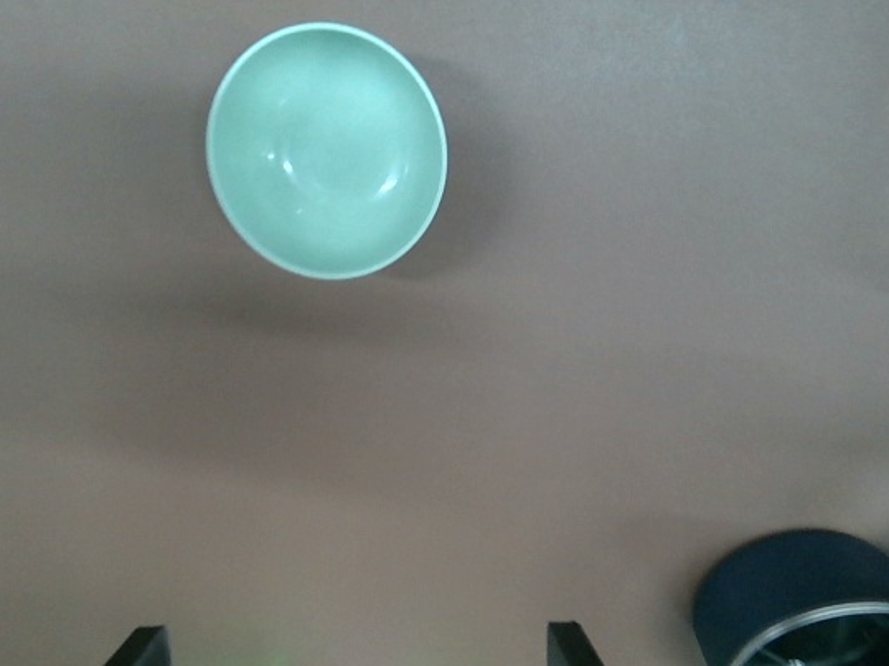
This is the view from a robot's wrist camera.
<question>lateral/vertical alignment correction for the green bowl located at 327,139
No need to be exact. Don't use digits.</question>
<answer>Three centimetres to the left, nineteen centimetres up</answer>
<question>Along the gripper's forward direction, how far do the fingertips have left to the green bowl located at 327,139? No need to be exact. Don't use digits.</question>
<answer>Twenty-five centimetres</answer>
